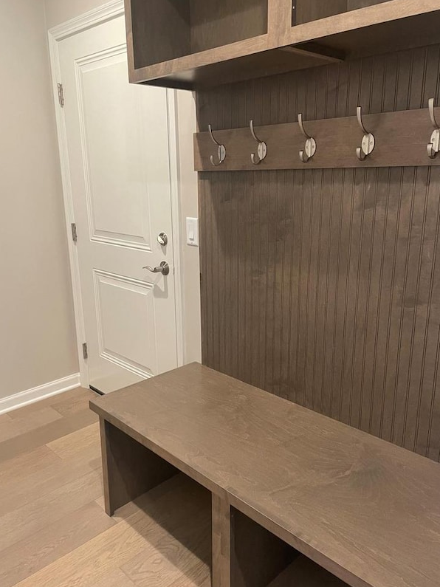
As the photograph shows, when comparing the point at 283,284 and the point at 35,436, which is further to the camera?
the point at 35,436

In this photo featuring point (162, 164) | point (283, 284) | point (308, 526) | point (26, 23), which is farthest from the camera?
point (26, 23)

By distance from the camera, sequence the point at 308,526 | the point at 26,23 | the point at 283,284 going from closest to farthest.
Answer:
the point at 308,526 < the point at 283,284 < the point at 26,23

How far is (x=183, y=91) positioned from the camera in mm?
2039

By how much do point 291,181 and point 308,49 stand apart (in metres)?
0.45

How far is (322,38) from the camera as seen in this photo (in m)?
1.20

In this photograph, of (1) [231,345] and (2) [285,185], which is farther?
(1) [231,345]

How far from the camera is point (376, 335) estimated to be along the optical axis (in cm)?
155

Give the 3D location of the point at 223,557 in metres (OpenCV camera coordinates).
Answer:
(0.01, 0.81, 1.46)

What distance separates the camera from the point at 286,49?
1269mm

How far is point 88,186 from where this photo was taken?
8.95 ft

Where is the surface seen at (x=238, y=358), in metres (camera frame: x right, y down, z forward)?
(0.08, 0.27, 2.02)

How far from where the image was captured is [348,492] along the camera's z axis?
1.34m

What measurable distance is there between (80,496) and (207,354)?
851mm

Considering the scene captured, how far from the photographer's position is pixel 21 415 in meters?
2.87

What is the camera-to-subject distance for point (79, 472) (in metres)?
2.31

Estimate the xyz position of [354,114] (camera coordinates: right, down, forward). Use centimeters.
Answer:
(41, -54, 145)

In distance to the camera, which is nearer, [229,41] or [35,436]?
[229,41]

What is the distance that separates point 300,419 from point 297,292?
46cm

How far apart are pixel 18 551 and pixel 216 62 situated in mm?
1878

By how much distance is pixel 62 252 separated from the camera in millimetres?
3010

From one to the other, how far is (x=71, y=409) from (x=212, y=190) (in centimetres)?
173

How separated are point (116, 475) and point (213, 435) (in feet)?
2.06
